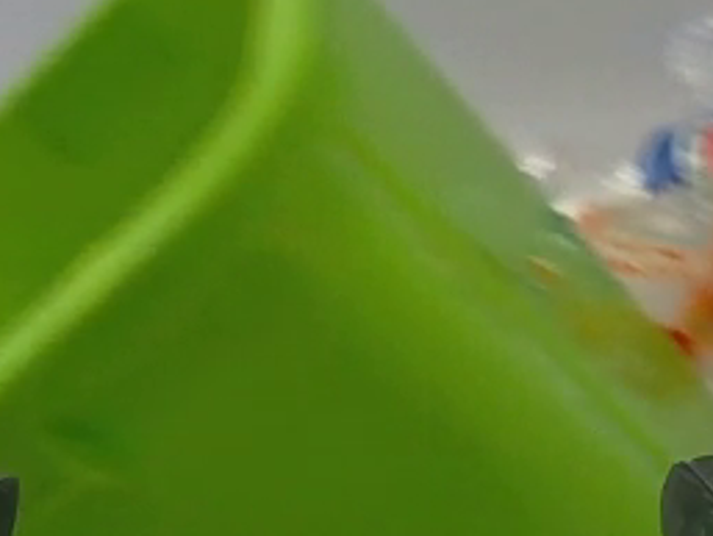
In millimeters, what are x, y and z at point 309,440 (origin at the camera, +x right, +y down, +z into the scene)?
(-13, 47, 330)

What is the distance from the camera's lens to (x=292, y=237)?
0.971ft

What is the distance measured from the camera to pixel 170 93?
558 millimetres

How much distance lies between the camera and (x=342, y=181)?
0.304m

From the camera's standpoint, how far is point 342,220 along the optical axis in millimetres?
304

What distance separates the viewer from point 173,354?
0.990 feet

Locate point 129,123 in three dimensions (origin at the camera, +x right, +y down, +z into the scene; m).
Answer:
(-0.106, -0.067, 0.566)

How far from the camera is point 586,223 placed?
0.735 metres

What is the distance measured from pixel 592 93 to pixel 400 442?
53.7 centimetres

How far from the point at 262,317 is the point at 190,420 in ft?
0.121

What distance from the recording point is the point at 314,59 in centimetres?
29.0

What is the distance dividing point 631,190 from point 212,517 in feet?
1.649

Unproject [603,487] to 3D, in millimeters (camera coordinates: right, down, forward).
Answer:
(76, 68, 370)

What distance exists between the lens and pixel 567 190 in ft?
2.706

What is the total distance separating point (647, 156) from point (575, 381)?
409mm

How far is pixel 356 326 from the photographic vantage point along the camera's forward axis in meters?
0.315
